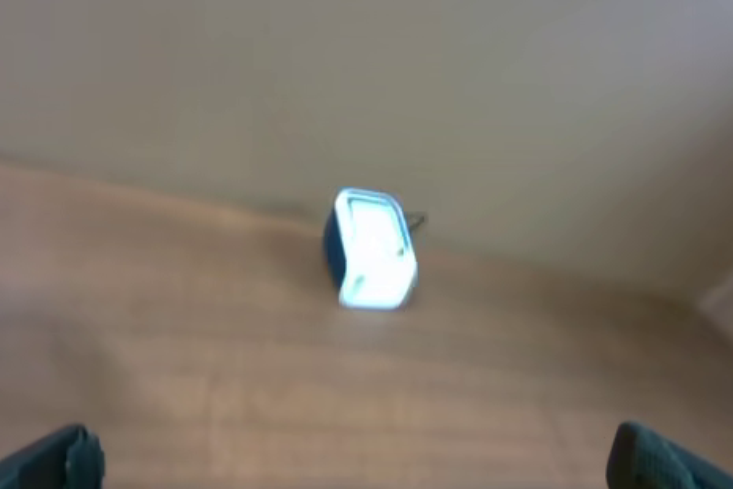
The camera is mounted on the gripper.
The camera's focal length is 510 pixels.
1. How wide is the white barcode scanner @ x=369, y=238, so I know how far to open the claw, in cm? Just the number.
10.5
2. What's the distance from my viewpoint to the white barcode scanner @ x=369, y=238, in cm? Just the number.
58.9
